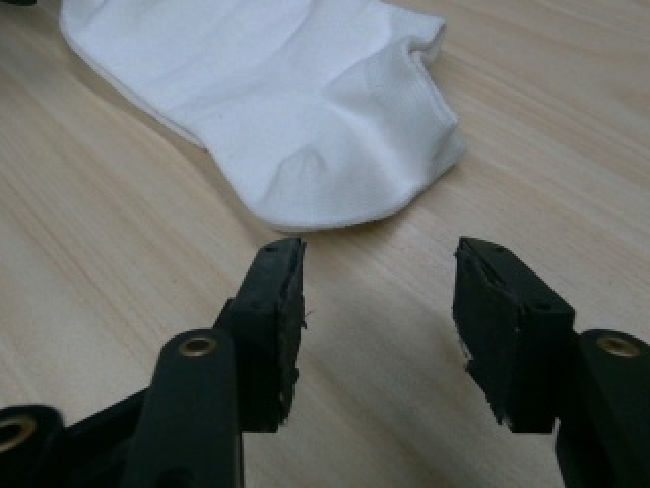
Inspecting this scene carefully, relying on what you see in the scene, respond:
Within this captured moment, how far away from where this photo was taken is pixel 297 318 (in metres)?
0.09

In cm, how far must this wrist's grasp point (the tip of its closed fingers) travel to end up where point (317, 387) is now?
3.4

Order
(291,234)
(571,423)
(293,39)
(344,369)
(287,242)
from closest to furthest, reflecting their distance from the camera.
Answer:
1. (571,423)
2. (287,242)
3. (344,369)
4. (291,234)
5. (293,39)

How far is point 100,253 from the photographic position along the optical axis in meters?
0.14

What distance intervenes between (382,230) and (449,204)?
0.02 meters

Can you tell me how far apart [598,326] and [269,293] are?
0.295 ft

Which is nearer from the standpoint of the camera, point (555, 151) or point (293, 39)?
point (555, 151)

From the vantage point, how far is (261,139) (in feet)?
0.47

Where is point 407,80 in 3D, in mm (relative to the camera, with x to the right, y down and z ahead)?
(25, -49, 132)

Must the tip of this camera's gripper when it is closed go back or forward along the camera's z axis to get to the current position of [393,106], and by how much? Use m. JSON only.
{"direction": "forward", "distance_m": 0.023}

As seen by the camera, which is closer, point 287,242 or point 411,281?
point 287,242

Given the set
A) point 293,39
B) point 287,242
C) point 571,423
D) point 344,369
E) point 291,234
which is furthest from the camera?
point 293,39

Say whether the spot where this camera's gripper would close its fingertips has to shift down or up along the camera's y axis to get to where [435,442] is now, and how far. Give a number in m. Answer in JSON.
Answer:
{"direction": "down", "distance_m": 0.041}

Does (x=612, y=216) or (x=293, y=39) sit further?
(x=293, y=39)

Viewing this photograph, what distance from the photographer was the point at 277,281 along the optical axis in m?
0.08

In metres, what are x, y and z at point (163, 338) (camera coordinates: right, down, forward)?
(-0.045, 0.026, 0.124)

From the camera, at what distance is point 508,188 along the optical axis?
135 mm

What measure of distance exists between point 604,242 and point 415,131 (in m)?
0.06

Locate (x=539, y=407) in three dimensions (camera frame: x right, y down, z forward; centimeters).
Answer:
(3.5, 2.7, 7.0)

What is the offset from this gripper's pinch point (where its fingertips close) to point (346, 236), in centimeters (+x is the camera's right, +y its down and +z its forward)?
(-0.6, -0.9, 2.1)

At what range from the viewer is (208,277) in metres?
0.13

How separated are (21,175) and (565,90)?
7.67 inches

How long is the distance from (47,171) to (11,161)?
1.7cm

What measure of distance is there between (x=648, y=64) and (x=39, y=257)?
0.716 ft

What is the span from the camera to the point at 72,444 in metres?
0.06

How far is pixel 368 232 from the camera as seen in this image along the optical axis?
133 mm

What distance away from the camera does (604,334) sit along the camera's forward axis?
0.07 m
